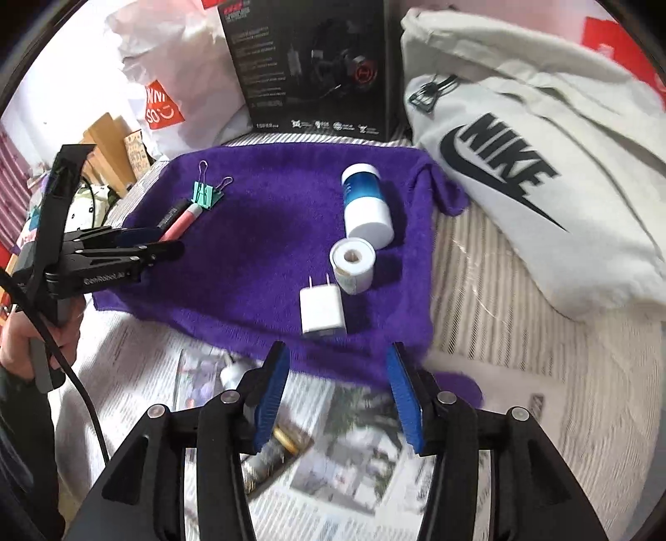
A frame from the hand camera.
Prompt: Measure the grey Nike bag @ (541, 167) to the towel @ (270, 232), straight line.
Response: Best guess: 23.3 cm.

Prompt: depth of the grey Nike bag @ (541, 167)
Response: The grey Nike bag @ (541, 167) sits about 12.5 cm away.

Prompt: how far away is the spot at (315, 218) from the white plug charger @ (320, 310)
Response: My estimate is 10.4 cm.

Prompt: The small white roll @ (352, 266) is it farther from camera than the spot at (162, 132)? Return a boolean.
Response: false

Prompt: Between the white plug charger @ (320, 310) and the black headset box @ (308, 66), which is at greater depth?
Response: The black headset box, it's more distant.

